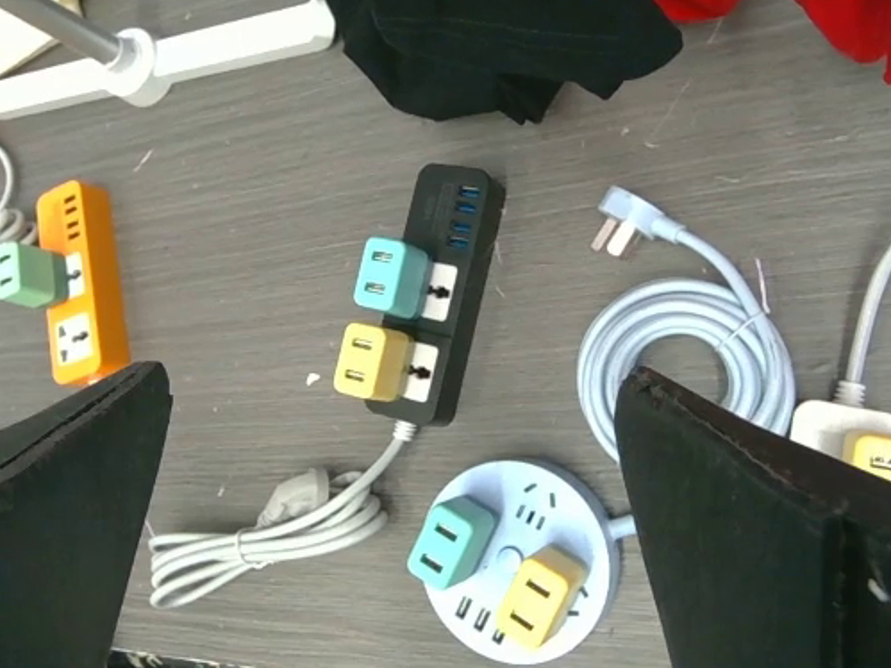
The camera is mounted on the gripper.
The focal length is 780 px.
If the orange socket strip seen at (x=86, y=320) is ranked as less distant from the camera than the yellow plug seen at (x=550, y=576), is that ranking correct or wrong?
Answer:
wrong
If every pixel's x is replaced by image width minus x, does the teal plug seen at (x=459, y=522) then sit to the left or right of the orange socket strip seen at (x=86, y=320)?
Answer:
left
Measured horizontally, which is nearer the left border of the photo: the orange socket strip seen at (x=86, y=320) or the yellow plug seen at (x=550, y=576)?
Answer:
the orange socket strip
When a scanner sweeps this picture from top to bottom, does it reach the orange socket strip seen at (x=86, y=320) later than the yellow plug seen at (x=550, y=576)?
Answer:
no
